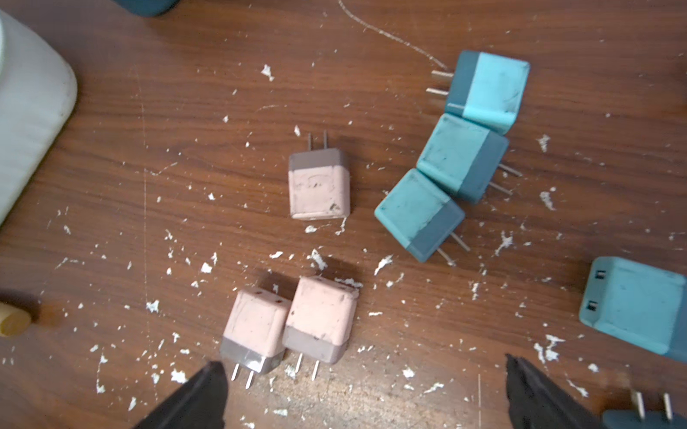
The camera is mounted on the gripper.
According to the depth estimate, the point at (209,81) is 11 inches from the camera.
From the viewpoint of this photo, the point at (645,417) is 6 inches away.
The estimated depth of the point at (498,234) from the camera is 8 inches.
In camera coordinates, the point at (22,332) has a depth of 12 inches.
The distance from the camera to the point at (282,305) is 8 inches.
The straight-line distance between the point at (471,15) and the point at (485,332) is 9 inches.
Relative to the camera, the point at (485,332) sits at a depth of 8 inches.
